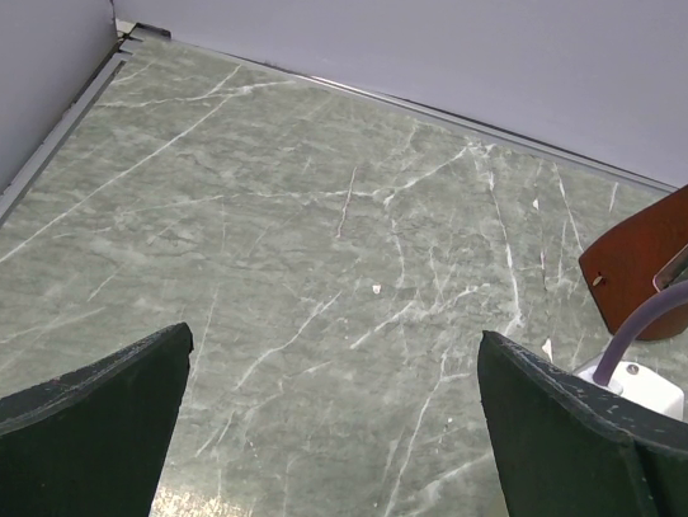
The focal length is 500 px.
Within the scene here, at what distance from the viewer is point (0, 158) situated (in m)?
0.466

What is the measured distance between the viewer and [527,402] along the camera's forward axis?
0.104 metres

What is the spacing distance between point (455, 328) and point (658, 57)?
40.9cm

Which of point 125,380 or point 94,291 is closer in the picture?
point 125,380

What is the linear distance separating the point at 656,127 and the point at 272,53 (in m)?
0.506

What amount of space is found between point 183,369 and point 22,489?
7.0 cm

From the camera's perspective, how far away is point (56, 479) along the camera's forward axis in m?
0.082

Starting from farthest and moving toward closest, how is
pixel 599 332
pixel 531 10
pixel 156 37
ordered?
pixel 156 37, pixel 531 10, pixel 599 332

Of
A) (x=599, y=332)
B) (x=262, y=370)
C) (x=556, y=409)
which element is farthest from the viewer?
(x=599, y=332)

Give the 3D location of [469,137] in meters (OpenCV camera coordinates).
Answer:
(0.160, -0.154, 0.638)

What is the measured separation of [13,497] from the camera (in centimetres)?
7.2

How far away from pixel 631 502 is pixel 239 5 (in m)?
0.652

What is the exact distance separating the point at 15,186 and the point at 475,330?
0.451 metres

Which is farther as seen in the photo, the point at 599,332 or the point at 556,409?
the point at 599,332

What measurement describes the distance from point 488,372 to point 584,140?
0.642 meters

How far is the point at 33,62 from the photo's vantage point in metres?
0.484

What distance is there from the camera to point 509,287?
50.7cm

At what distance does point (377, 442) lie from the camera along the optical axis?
38.4 cm

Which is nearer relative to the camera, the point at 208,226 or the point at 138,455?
the point at 138,455

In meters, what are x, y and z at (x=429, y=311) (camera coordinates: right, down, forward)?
(0.081, 0.051, 0.468)

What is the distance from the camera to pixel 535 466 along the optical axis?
100 mm

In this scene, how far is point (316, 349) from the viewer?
0.419 metres

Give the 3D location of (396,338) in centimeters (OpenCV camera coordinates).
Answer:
(4.7, 7.2, 44.3)
